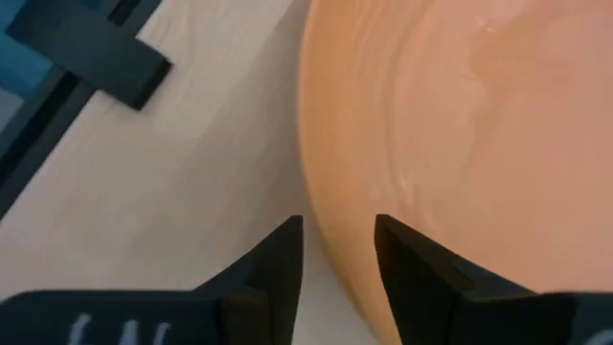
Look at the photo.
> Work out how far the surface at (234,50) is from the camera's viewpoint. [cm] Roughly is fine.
About 13 centimeters
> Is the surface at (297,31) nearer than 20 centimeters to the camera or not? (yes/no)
Yes
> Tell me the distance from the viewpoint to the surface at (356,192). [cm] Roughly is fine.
About 12 centimeters
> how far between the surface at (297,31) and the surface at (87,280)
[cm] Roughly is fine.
About 13 centimeters
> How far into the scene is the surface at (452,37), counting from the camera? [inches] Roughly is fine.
About 5 inches
